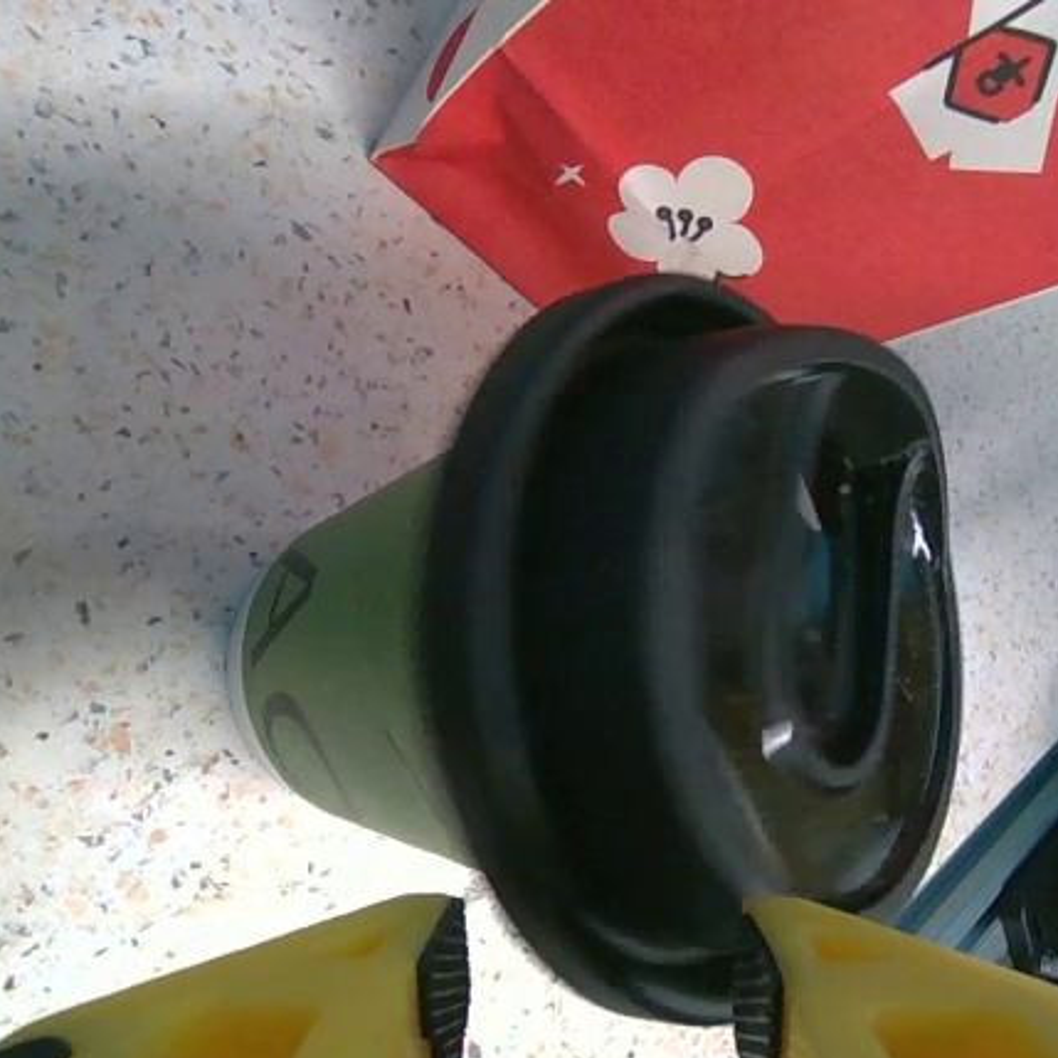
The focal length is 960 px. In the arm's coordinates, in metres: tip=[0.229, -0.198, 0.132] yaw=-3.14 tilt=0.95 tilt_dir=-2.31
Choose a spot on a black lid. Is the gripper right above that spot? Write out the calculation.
Black lid: at (620, 630)
Spot straight below the gripper: (597, 943)
Error right in the picture: about -0.007 m (measured parallel to the ground, though from here the point appears right of the landing spot)
Error up in the picture: about 0.029 m
Picture right, in the arm's axes = (cos(yaw), sin(yaw)) = (cos(-3.14), sin(-3.14)) = (-1.000, -0.002)
Picture up, in the arm's axes = (-sin(yaw), cos(yaw)) = (0.002, -1.000)
Move = error right * picture right + error up * picture up = -0.007 * (-1.000, -0.002) + 0.029 * (0.002, -1.000) = (0.007, -0.029) m
Target = tip + move = (0.229, -0.198) + (0.007, -0.029) = (0.236, -0.227) m
Length of the move = sqrt(0.007^2 + (-0.029)^2) = 0.030 m
Lined up (within 0.02 m)? 0.030 >= 0.02, so no
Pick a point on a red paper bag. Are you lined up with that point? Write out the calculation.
Red paper bag: at (889, 166)
Spot straight below the gripper: (597, 943)
Error right in the picture: about 0.092 m
Error up in the picture: about 0.133 m
Picture right, in the arm's axes = (cos(yaw), sin(yaw)) = (cos(-3.14), sin(-3.14)) = (-1.000, -0.002)
Picture up, in the arm's axes = (-sin(yaw), cos(yaw)) = (0.002, -1.000)
Move = error right * picture right + error up * picture up = 0.092 * (-1.000, -0.002) + 0.133 * (0.002, -1.000) = (-0.092, -0.133) m
Target = tip + move = (0.229, -0.198) + (-0.092, -0.133) = (0.137, -0.331) m
Length of the move = sqrt((-0.092)^2 + (-0.133)^2) = 0.162 m
Lined up (within 0.02 m)? 0.162 >= 0.02, so no
